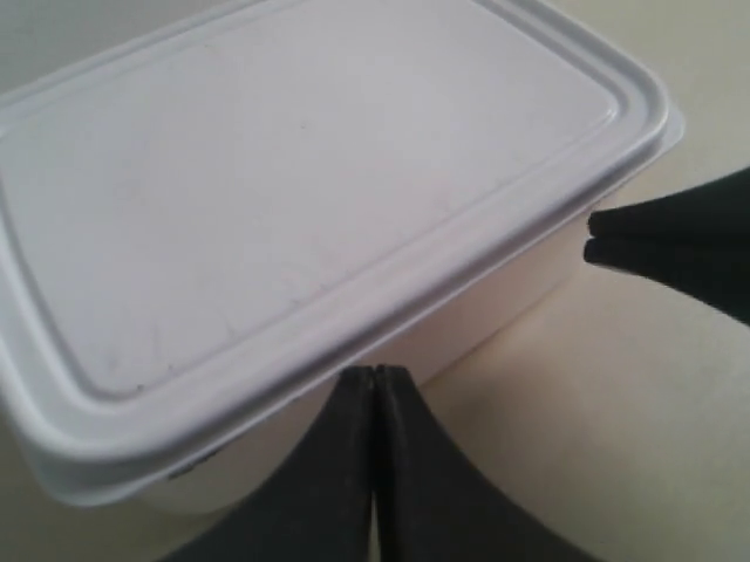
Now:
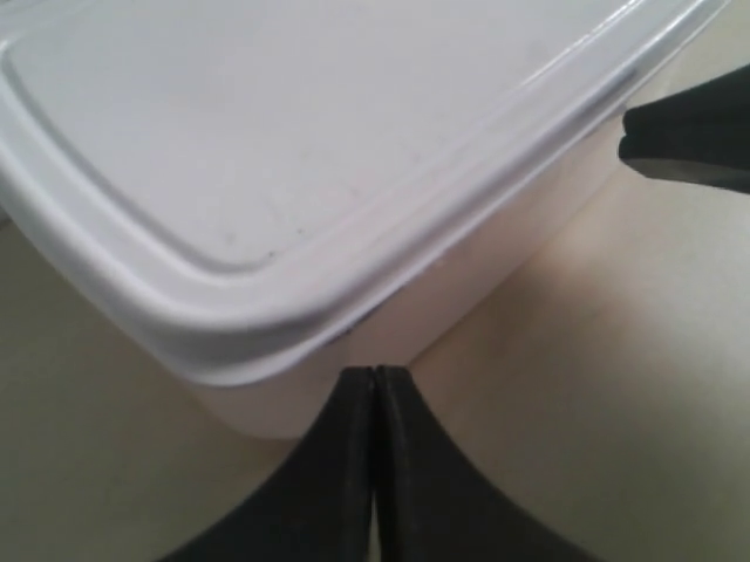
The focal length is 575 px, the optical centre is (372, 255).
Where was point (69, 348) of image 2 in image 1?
hidden
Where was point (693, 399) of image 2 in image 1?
[523, 403]
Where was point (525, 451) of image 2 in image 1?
hidden
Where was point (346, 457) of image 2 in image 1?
on the gripper
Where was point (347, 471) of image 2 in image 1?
on the gripper
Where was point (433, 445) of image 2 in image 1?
on the gripper
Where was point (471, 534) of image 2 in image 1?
on the gripper
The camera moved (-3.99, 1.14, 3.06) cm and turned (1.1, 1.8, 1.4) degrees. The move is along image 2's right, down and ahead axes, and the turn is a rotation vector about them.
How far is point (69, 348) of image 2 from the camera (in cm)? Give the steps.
Same point in image 1: hidden, so can't triangulate
Depth by eye ≈ 16.4 cm
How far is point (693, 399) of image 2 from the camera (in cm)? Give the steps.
Same point in image 1: (523, 403)
Lens distortion: small
Corrected for the turn = (523, 403) rotated by (-1.1, -1.8, -1.4) degrees = (508, 410)
Disparity in x = 508 - 693 = -185 px
Pixels from centre = 508 - 372 = 136 px
Depth = (focal length × move right - pixels from centre × move ahead) / disparity = (575 × (-3.99) - 136 × 3.06) / (-185) = (-2294.25 - 416.16) / (-185) = -2710.41 / (-185) = 14.7 cm
